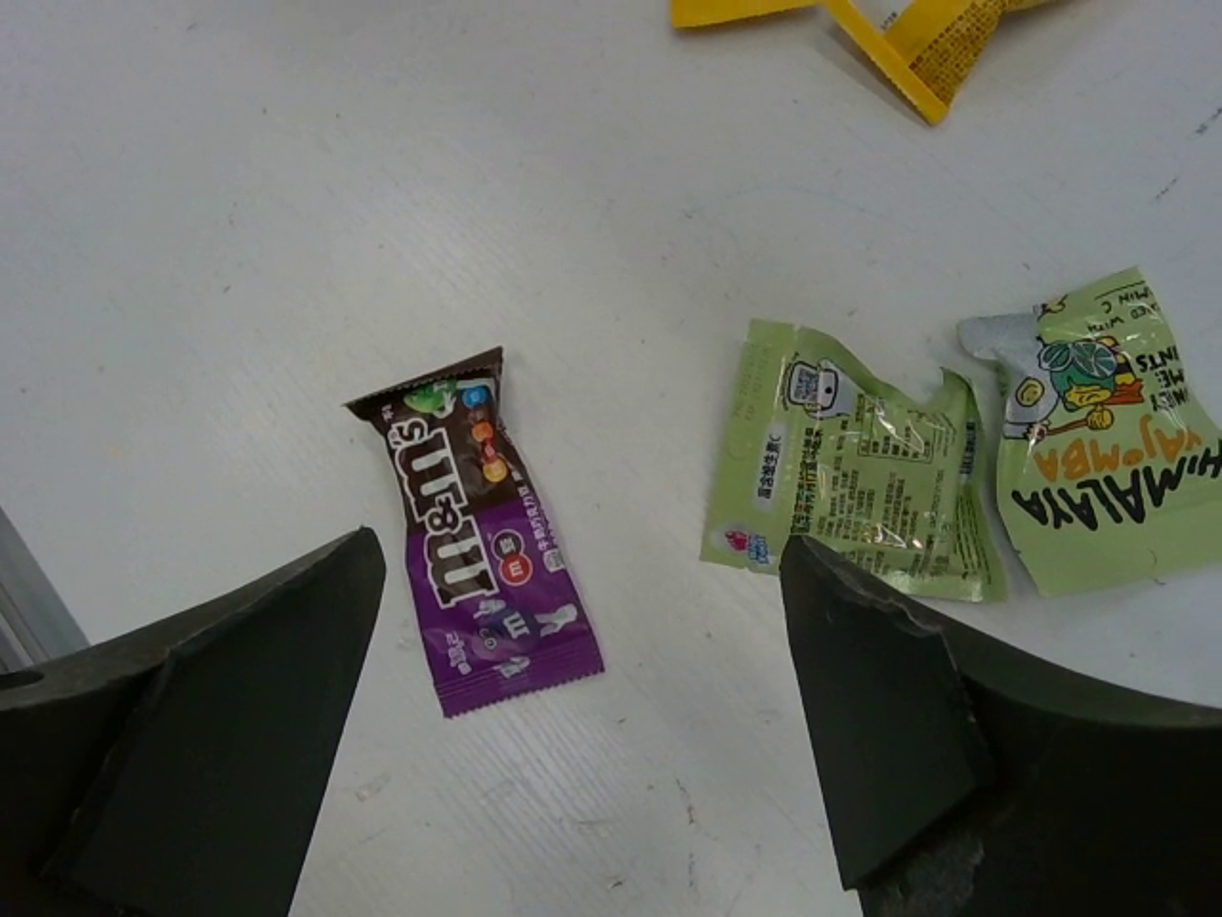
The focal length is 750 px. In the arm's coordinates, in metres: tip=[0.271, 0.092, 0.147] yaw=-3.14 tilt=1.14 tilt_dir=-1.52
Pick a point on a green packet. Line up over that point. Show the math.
Green packet: pixel (833, 457)
Spot straight below the gripper: (632, 604)
Error right in the image ≈ 0.072 m
Error up in the image ≈ 0.050 m
Image right, in the arm's axes = (cos(yaw), sin(yaw)) = (cos(-3.14), sin(-3.14)) = (-1.000, -0.002)
Image up, in the arm's axes = (-sin(yaw), cos(yaw)) = (0.002, -1.000)
Move = error right × image right + error up × image up = 0.072 × (-1.000, -0.002) + 0.050 × (0.002, -1.000) = (-0.072, -0.050) m
Goal = tip + move = (0.271, 0.092) + (-0.072, -0.050) = (0.199, 0.042) m
Distance to move = √((-0.072)² + (-0.050)²) = 0.088 m
Lined up before the move (within 0.02 m)? 0.088 ≥ 0.02, so no
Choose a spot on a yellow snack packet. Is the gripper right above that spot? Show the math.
Yellow snack packet: pixel (927, 42)
Spot straight below the gripper: (632, 604)
Error right in the image ≈ 0.118 m
Error up in the image ≈ 0.216 m
Image right, in the arm's axes = (cos(yaw), sin(yaw)) = (cos(-3.14), sin(-3.14)) = (-1.000, -0.002)
Image up, in the arm's axes = (-sin(yaw), cos(yaw)) = (0.002, -1.000)
Move = error right × image right + error up × image up = 0.118 × (-1.000, -0.002) + 0.216 × (0.002, -1.000) = (-0.118, -0.216) m
Goal = tip + move = (0.271, 0.092) + (-0.118, -0.216) = (0.153, -0.124) m
Distance to move = √((-0.118)² + (-0.216)²) = 0.246 m
Lined up (within 0.02 m)? 0.246 ≥ 0.02, so no
